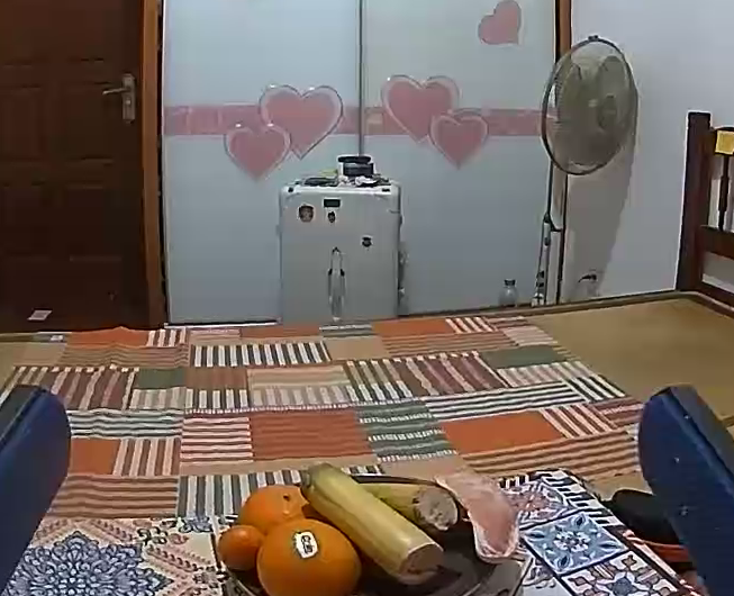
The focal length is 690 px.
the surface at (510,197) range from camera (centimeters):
254.5
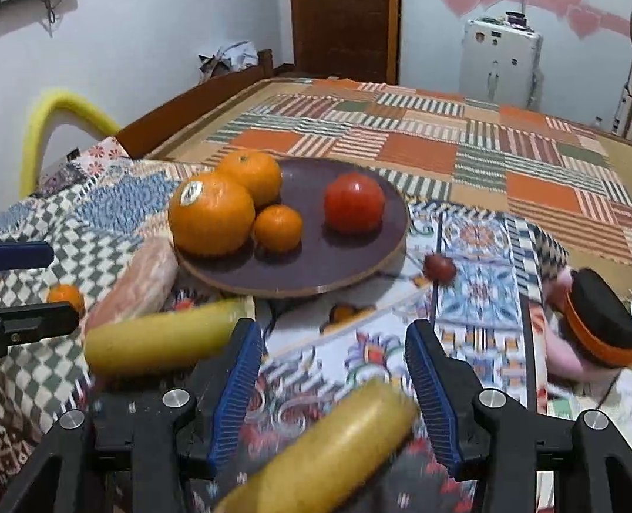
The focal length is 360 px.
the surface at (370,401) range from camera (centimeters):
16.3
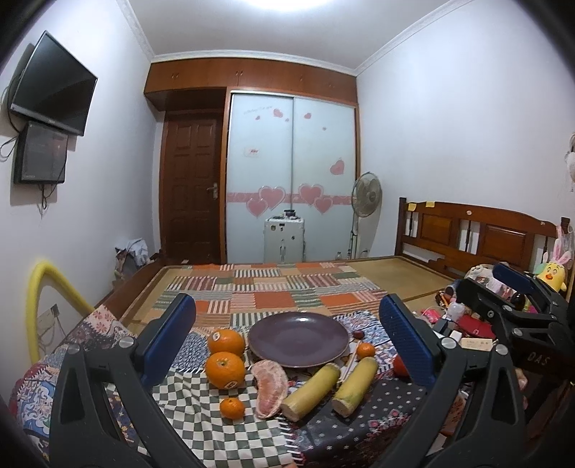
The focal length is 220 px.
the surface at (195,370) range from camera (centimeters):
30.2
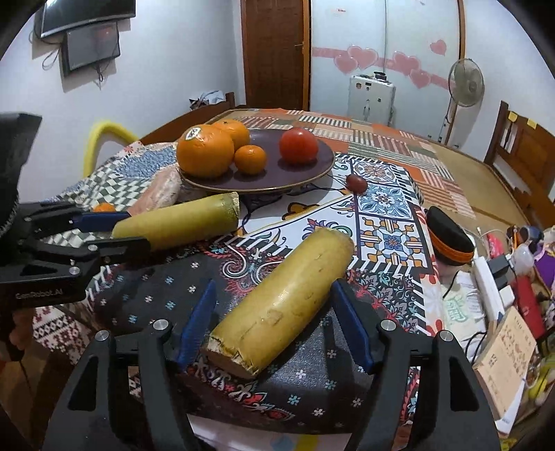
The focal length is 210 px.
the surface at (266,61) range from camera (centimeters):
208.2
